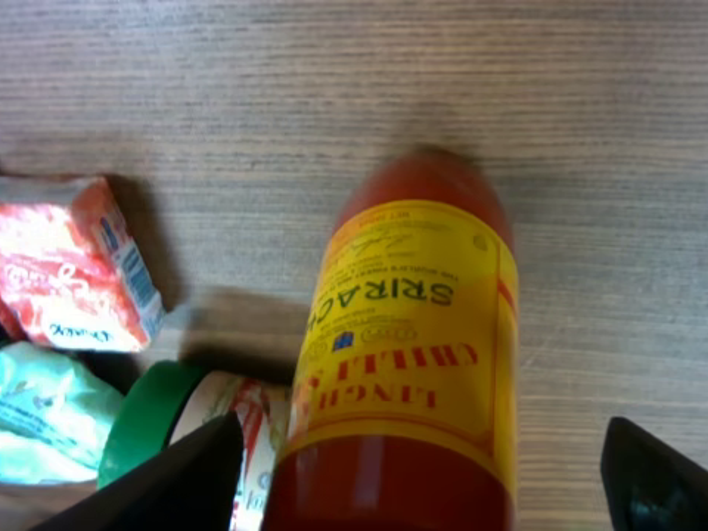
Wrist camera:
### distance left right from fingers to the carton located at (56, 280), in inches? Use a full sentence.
To line the gripper up with the carton located at (56, 280), it needs to move 5.6 in left.

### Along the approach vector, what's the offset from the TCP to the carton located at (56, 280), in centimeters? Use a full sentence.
The fingertips would come level with the carton located at (56, 280) after a forward move of 9.2 cm.

